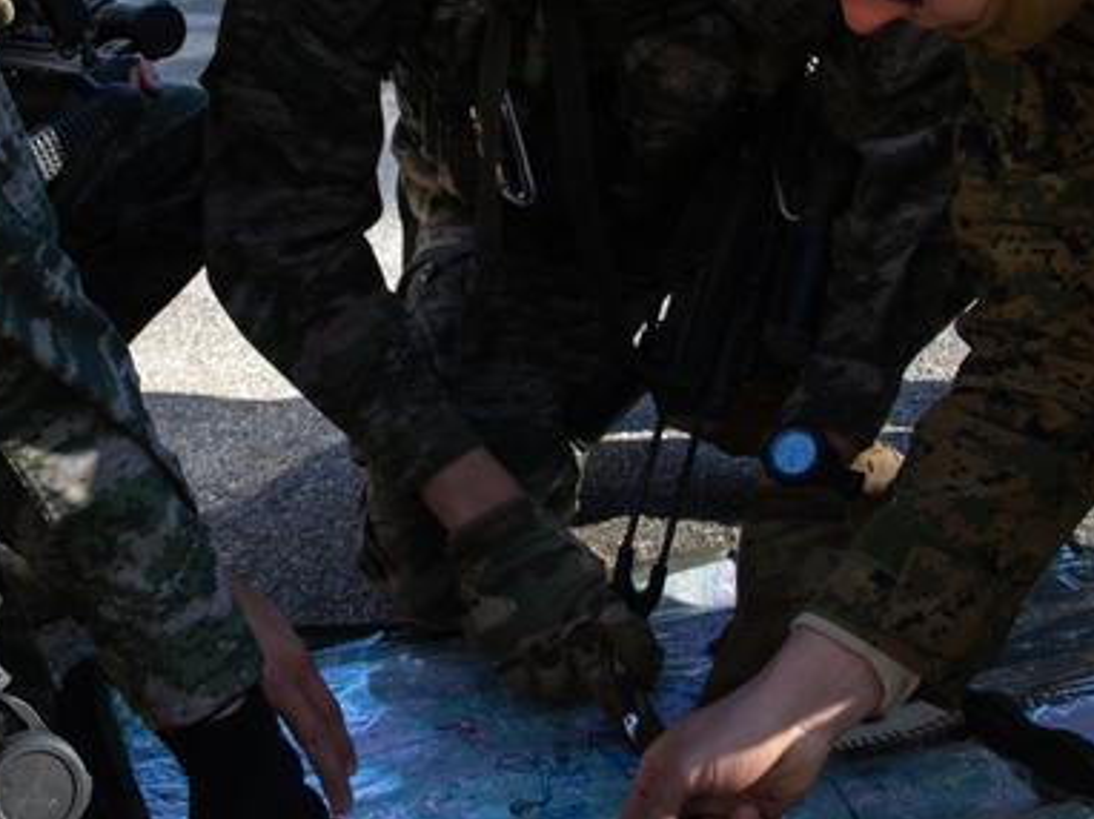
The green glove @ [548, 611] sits 1.84 m from the camera.
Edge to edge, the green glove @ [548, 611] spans 0.10 m.
